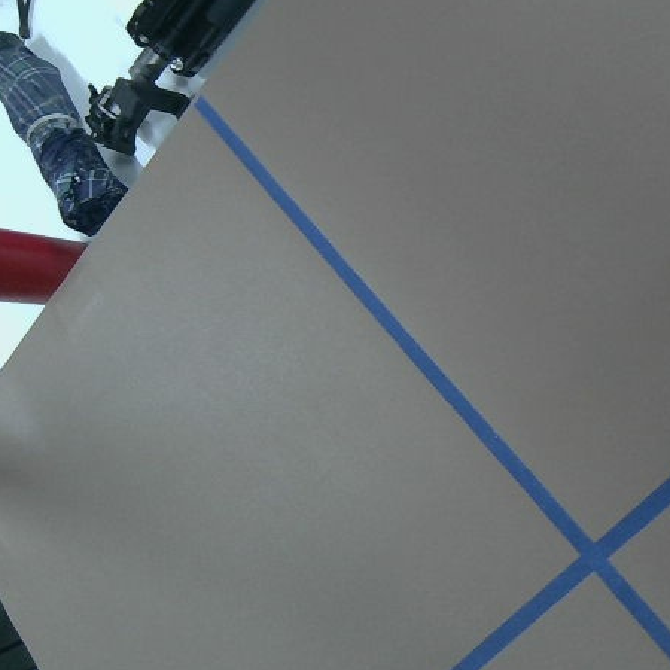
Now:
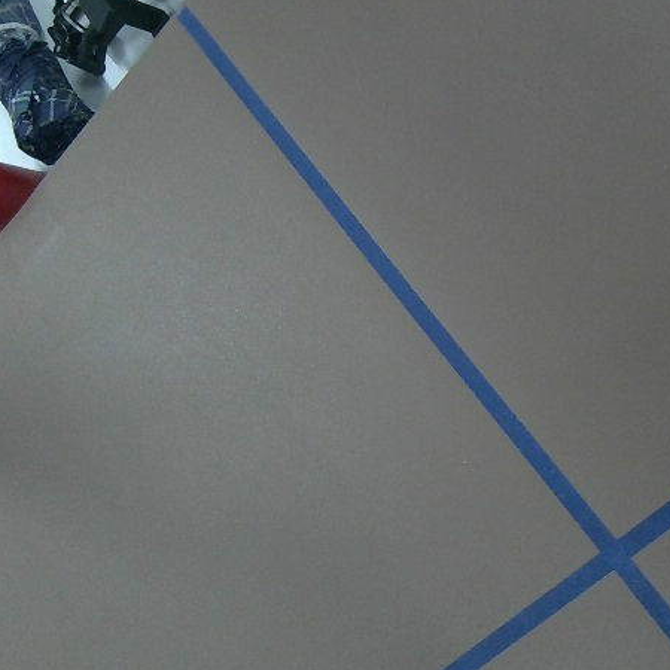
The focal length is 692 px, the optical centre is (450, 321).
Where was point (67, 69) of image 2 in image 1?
[103, 151]
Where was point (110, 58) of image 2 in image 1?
[140, 139]
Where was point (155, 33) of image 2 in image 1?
[178, 115]
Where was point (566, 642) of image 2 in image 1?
[555, 640]
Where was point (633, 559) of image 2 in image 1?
[610, 559]
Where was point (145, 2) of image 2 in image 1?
[168, 89]
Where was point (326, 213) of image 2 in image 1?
[328, 266]
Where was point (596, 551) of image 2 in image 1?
[576, 555]
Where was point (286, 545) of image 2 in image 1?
[305, 565]
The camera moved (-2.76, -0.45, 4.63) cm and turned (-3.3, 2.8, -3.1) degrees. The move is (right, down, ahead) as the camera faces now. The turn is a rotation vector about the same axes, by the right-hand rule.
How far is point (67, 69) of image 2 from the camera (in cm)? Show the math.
In image 1: (103, 151)
Lens distortion: small
Without the rotation = (103, 151) rotated by (3.3, -2.8, 3.1) degrees = (64, 83)
Parallax in y = 83 - 69 = 14 px
Pixels from centre = 83 - 321 = -238 px
Depth = (focal length * move down - pixels from centre * move ahead) / parallax = (692 * (-0.45) - (-238) * 4.63) / 14 = (-311.4 - (-1101.94)) / 14 = 790.54 / 14 = 56.5 cm
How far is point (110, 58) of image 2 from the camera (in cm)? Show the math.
In image 1: (140, 139)
Lens distortion: small
Without the rotation = (140, 139) rotated by (3.3, -2.8, 3.1) degrees = (104, 73)
Parallax in y = 73 - 58 = 15 px
Pixels from centre = 73 - 321 = -248 px
Depth = (focal length * move down - pixels from centre * move ahead) / parallax = (692 * (-0.45) - (-248) * 4.63) / 15 = (-311.4 - (-1148.24)) / 15 = 836.84 / 15 = 55.8 cm
